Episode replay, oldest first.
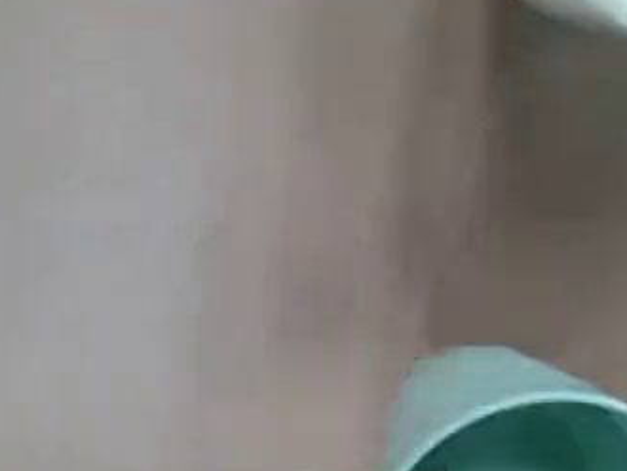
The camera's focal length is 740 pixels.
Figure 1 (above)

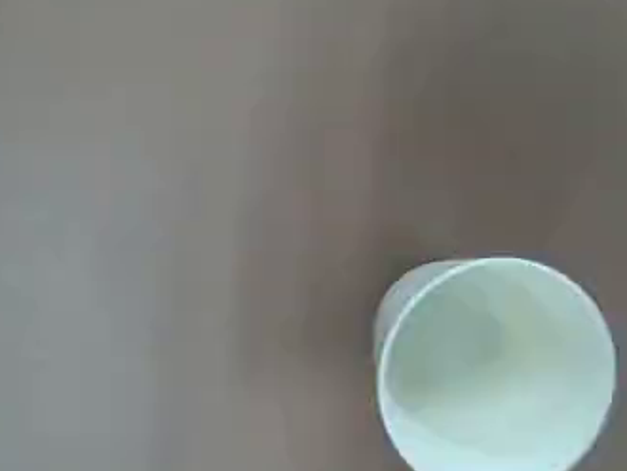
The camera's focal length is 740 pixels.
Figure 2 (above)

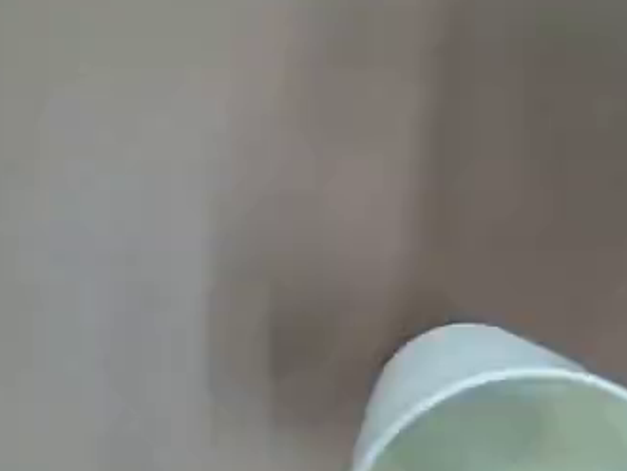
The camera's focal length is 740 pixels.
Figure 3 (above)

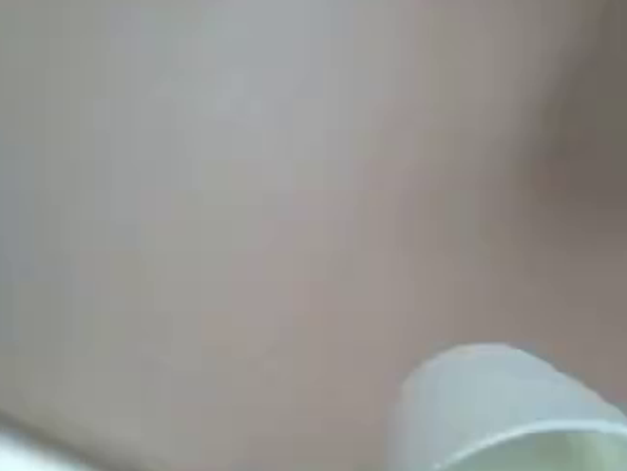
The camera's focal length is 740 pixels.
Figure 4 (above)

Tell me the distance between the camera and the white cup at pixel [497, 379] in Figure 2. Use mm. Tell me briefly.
Approximately 291 millimeters.
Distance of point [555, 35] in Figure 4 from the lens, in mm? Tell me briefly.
Close to 293 millimeters.
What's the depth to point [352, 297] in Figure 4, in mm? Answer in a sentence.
It's roughly 351 millimeters from the lens.
